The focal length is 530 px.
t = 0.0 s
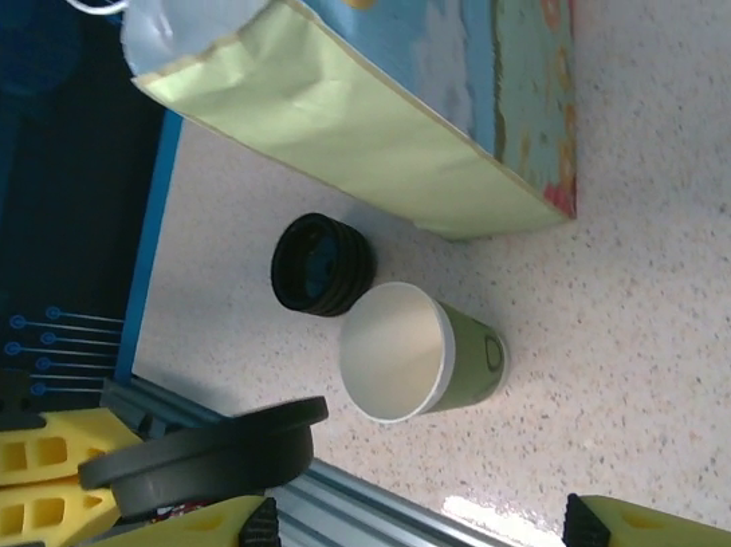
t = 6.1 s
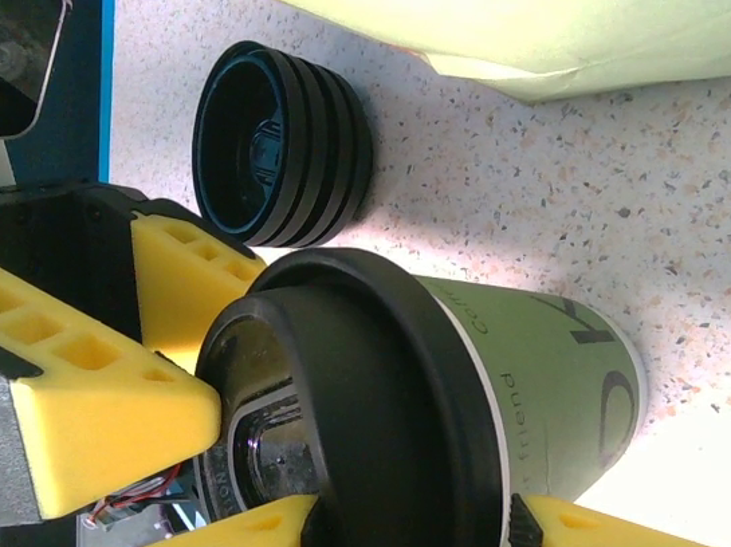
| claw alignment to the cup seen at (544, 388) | right 2.7 centimetres, then up 1.0 centimetres |
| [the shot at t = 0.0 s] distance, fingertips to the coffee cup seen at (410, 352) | 31.3 centimetres |
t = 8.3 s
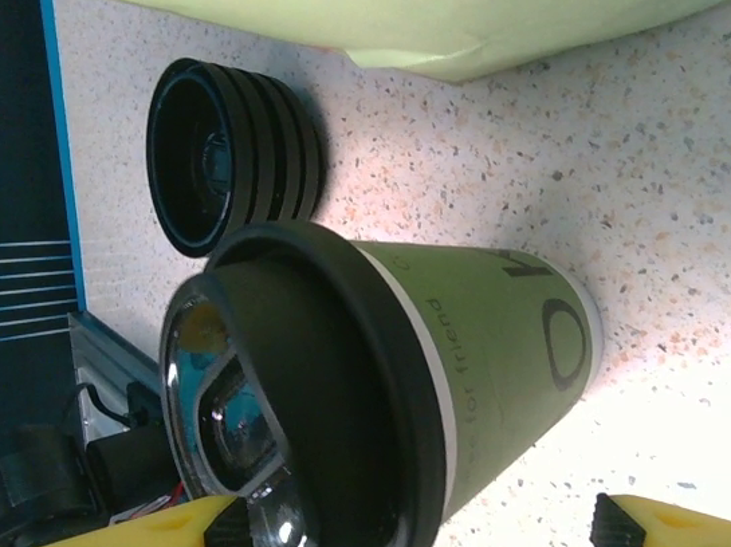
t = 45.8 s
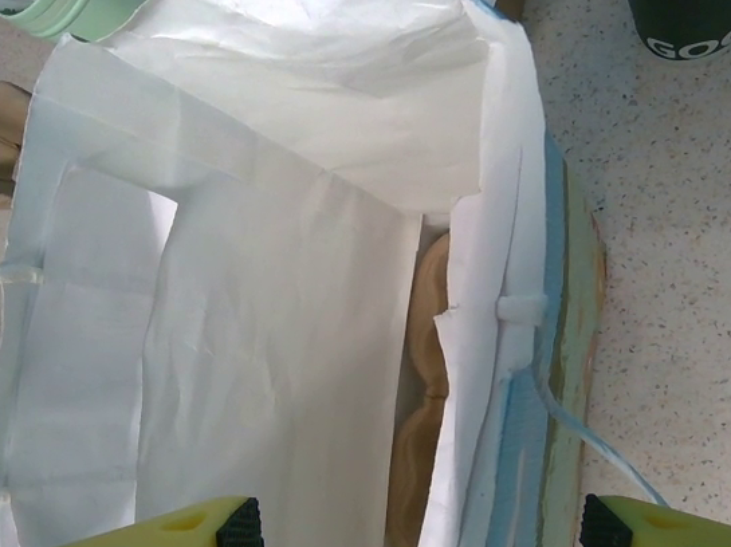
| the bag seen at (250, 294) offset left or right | left 7.1 centimetres |
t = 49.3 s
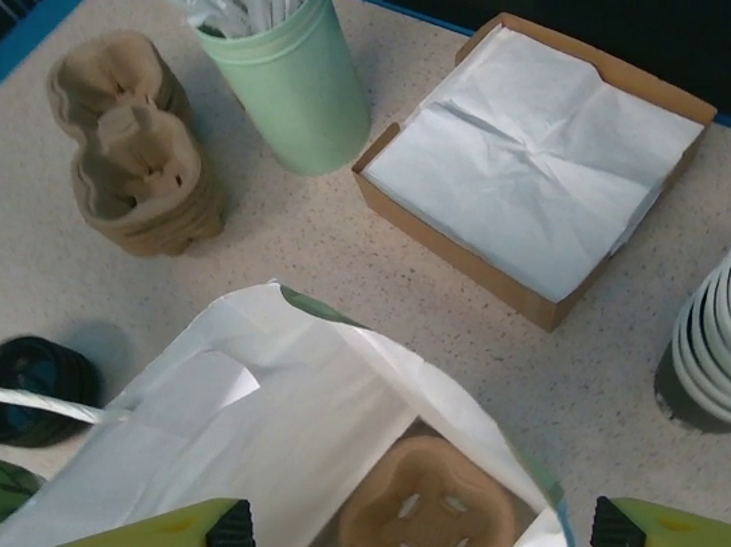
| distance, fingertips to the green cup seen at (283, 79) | 39.8 centimetres |
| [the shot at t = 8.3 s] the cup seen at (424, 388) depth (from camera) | 9.9 centimetres |
